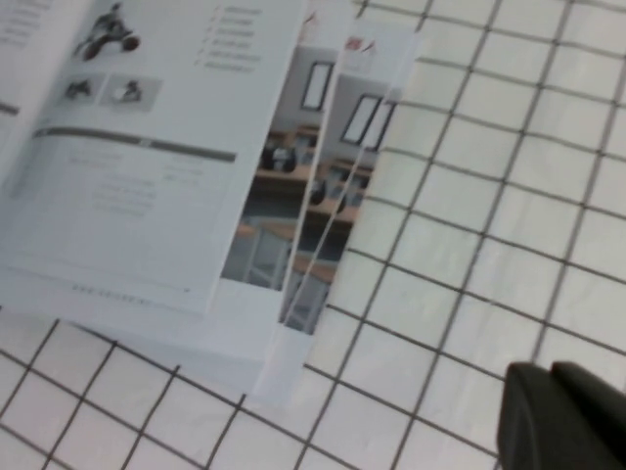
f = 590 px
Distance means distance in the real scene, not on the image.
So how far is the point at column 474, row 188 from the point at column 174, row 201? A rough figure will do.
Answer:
0.20m
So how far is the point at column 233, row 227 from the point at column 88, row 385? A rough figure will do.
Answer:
0.14m
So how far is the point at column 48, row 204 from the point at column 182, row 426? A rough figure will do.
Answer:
0.18m
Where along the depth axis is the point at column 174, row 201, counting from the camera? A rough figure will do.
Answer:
0.40m
